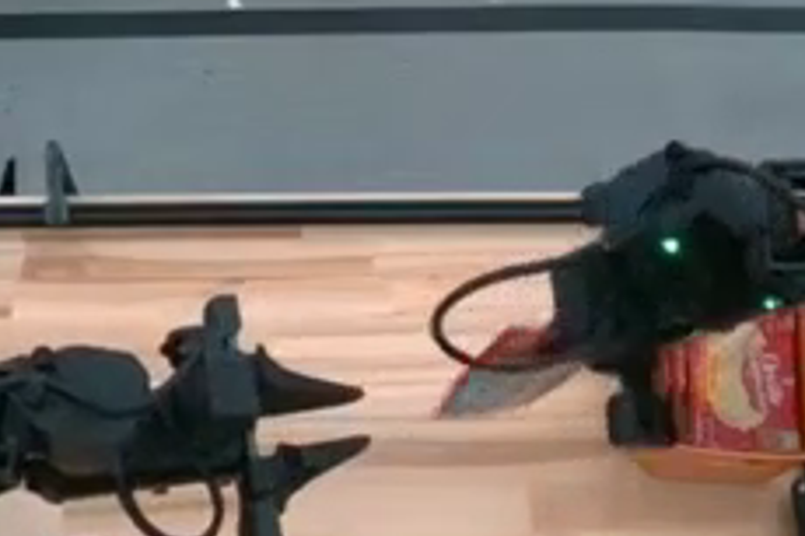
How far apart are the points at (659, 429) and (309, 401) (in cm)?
23.0
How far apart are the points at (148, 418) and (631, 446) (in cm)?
30.6
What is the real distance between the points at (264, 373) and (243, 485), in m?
0.073
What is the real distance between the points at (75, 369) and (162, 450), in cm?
8.9
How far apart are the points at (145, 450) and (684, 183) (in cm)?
35.2
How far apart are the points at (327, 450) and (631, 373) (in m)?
0.207
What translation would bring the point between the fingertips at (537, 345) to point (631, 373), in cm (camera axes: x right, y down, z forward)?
4.9, 2.1, -8.2
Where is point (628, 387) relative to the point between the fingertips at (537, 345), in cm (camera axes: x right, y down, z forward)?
4.2, 3.0, -10.2
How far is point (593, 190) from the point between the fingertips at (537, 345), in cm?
12.3
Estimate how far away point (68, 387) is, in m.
0.612
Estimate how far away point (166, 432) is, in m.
0.688
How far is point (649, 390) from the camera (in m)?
0.721
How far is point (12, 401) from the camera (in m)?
0.618
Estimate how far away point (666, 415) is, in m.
0.726
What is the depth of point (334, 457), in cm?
72.1
